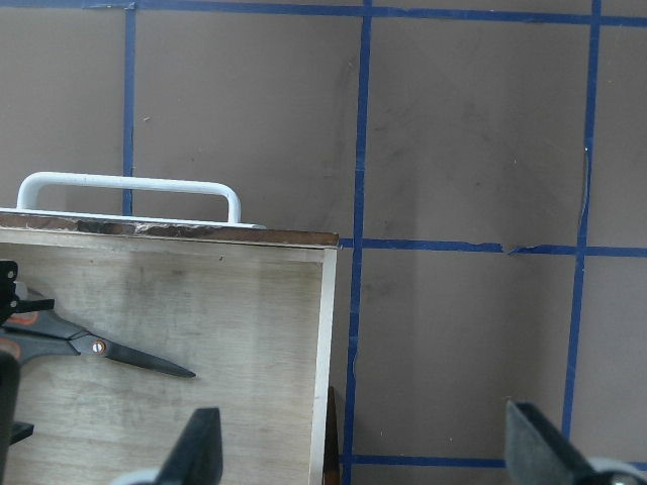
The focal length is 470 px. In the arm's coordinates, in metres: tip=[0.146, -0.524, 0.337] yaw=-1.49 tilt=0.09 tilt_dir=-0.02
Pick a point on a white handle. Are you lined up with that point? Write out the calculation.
White handle: at (36, 181)
Going straight down, the gripper lands at: (337, 292)
Gap right in the picture ≈ -0.226 m
Gap up in the picture ≈ 0.106 m
Picture right, in the arm's axes = (cos(yaw), sin(yaw)) = (cos(-1.49), sin(-1.49)) = (0.081, -0.997)
Picture up, in the arm's axes = (-sin(yaw), cos(yaw)) = (0.997, 0.081)
Move = gap right × picture right + gap up × picture up = -0.226 × (0.081, -0.997) + 0.106 × (0.997, 0.081) = (0.087, 0.234) m
Target = tip + move = (0.146, -0.524) + (0.087, 0.234) = (0.233, -0.290) m
Length of the move = √(0.087² + 0.234²) = 0.250 m
Lined up (within 0.02 m)? 0.250 ≥ 0.02, so no
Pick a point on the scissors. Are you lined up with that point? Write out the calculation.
Scissors: at (32, 333)
Going straight down, the gripper lands at: (337, 292)
Gap right in the picture ≈ -0.246 m
Gap up in the picture ≈ -0.012 m
Picture right, in the arm's axes = (cos(yaw), sin(yaw)) = (cos(-1.49), sin(-1.49)) = (0.081, -0.997)
Picture up, in the arm's axes = (-sin(yaw), cos(yaw)) = (0.997, 0.081)
Move = gap right × picture right + gap up × picture up = -0.246 × (0.081, -0.997) + (-0.012) × (0.997, 0.081) = (-0.032, 0.244) m
Target = tip + move = (0.146, -0.524) + (-0.032, 0.244) = (0.114, -0.280) m
Length of the move = √((-0.032)² + 0.244²) = 0.246 m
Lined up (within 0.02 m)? 0.246 ≥ 0.02, so no
